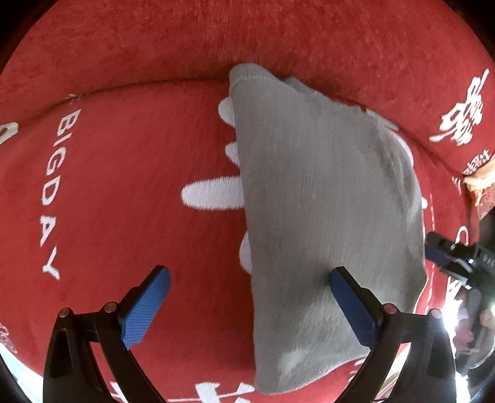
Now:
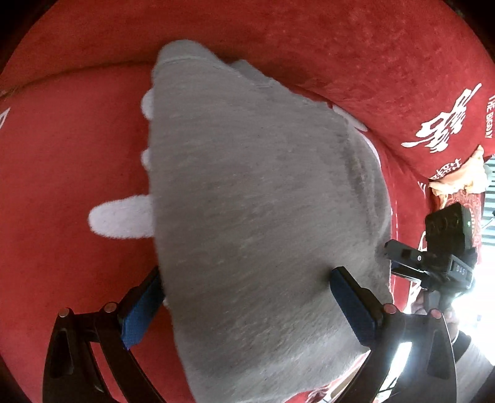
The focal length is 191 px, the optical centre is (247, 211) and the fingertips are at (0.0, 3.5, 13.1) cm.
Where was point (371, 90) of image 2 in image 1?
[392, 92]
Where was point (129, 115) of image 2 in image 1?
[209, 118]
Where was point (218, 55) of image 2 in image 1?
[274, 74]
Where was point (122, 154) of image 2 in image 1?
[206, 147]
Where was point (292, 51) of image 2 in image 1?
[327, 69]
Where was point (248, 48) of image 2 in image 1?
[296, 68]
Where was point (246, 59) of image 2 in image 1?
[295, 76]
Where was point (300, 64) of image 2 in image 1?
[334, 78]
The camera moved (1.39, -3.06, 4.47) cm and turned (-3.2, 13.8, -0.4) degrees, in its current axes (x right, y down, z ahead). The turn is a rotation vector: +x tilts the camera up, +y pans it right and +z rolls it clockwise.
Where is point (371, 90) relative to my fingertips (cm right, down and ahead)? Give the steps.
Match in image 1: (392, 92)
Lens distortion: too large to triangulate
Depth ≈ 14.0 cm
Right of the camera ≈ 13.0 cm
Down from the camera ≈ -12.8 cm
From the fingertips = (right, down, depth) − fingertips = (13.0, -12.8, 14.0) − (0.0, 3.5, 13.1) = (13.0, -16.3, 0.9) cm
Between the fingers? no
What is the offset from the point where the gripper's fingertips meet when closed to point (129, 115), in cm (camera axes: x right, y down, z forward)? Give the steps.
Match in image 1: (209, 118)
Lens distortion: too large to triangulate
Depth ≈ 11.7 cm
Right of the camera ≈ -9.5 cm
Down from the camera ≈ -7.6 cm
From the fingertips = (right, down, depth) − fingertips = (-9.5, -7.6, 11.7) − (0.0, 3.5, 13.1) = (-9.5, -11.1, -1.4) cm
Between the fingers? no
